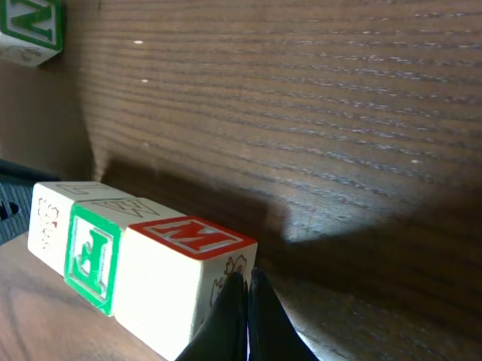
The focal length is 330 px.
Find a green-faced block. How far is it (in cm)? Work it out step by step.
Location: (93, 234)
Edge pixels: (87, 299), (97, 215)
Size in the image = √((97 − 87)² + (299 − 215)²) = 85 px
True size ≈ 2.9 cm
Depth = focal length × true size / size in the image = 330 × 2.9 / 85 = 11.3 cm
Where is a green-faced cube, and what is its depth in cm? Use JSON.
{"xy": [17, 24], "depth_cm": 15.6}
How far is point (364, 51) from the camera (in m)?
0.086
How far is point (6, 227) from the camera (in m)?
0.142
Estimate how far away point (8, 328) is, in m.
0.217
